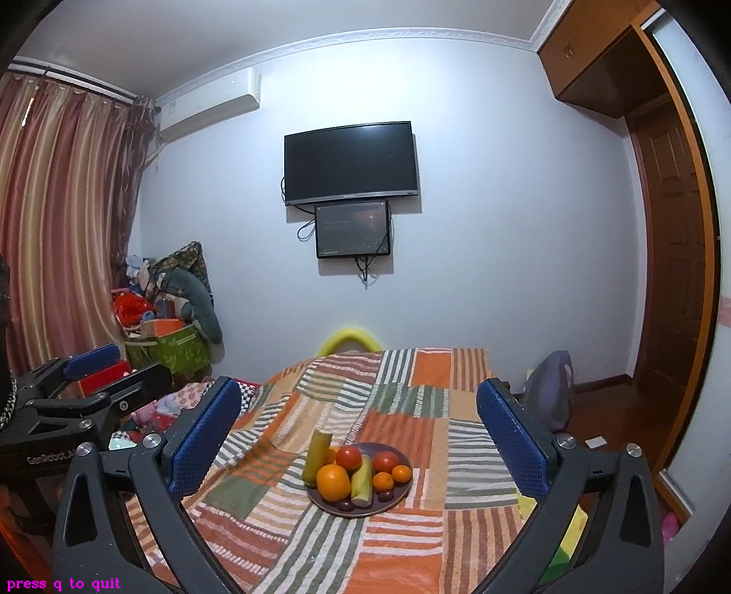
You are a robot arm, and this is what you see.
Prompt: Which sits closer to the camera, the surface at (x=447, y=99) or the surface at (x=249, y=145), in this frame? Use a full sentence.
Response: In the comparison between the surface at (x=447, y=99) and the surface at (x=249, y=145), the closer to the camera is the surface at (x=447, y=99).

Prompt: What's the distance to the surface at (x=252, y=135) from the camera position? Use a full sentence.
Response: The surface at (x=252, y=135) sits 5 ft from the camera.

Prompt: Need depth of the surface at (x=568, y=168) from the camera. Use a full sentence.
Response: The estimated depth of the surface at (x=568, y=168) from the camera is 4 ft.

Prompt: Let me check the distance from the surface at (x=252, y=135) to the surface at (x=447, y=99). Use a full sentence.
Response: The Euclidean distance from the surface at (x=252, y=135) to the surface at (x=447, y=99) measures 4 ft.

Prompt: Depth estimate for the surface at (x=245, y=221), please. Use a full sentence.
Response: The photo places the surface at (x=245, y=221) at a depth of 5 ft.

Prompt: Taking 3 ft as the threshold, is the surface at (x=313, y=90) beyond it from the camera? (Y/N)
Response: Y

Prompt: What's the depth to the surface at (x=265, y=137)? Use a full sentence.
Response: The z-distance from the camera to the surface at (x=265, y=137) is 5 ft.

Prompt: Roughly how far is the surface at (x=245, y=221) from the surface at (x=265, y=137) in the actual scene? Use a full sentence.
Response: Measured in 3D, the distance from the surface at (x=245, y=221) to the surface at (x=265, y=137) is 2 ft.

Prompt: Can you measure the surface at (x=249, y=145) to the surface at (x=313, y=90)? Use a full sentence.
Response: The actual distance between the surface at (x=249, y=145) and the surface at (x=313, y=90) is close to 2 ft.

